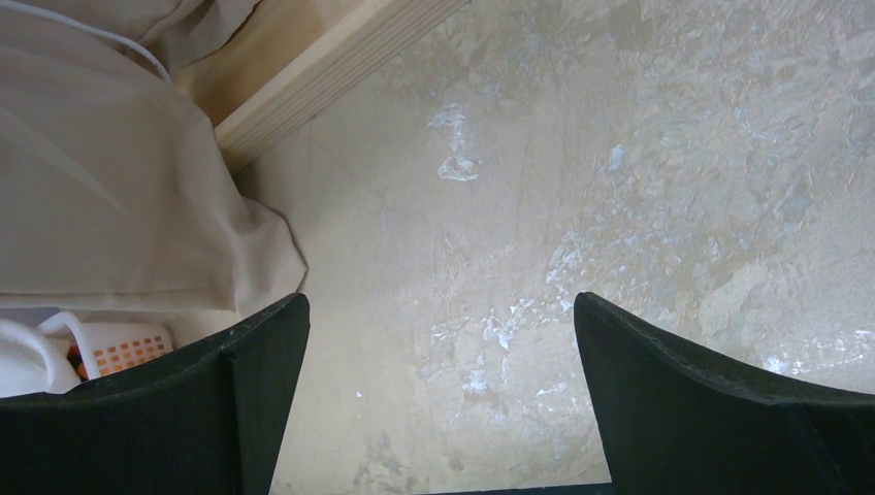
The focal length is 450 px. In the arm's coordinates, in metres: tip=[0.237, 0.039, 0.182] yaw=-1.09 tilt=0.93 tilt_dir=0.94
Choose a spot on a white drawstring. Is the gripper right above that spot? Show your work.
White drawstring: pixel (132, 45)
Spot straight below the gripper: (576, 255)
Offset right in the image ≈ -0.359 m
Offset up in the image ≈ 0.174 m
Image right, in the arm's axes = (cos(yaw), sin(yaw)) = (cos(-1.09), sin(-1.09)) = (0.462, -0.887)
Image up, in the arm's axes = (-sin(yaw), cos(yaw)) = (0.887, 0.462)
Move = offset right × image right + offset up × image up = -0.359 × (0.462, -0.887) + 0.174 × (0.887, 0.462) = (-0.012, 0.399) m
New position = tip + move = (0.237, 0.039) + (-0.012, 0.399) = (0.225, 0.438) m
Length of the move = √((-0.012)² + 0.399²) = 0.399 m
Lined up (within 0.02 m)? 0.399 ≥ 0.02, so no
